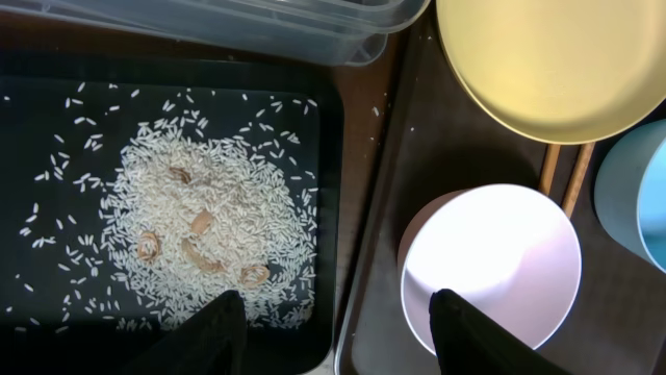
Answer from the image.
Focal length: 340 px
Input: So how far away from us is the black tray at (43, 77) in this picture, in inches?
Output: Approx. 7.9 inches
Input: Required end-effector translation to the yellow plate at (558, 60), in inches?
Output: 6.2 inches right, 1.9 inches up and 7.2 inches forward
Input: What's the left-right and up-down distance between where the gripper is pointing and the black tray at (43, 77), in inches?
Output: 6.9 inches left and 1.7 inches up
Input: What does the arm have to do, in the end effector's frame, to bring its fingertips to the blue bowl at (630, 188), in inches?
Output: 7.7 inches right, 1.0 inches down and 5.1 inches forward
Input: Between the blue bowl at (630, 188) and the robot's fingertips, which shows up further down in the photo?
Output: The robot's fingertips
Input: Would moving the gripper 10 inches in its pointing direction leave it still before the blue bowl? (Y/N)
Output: N
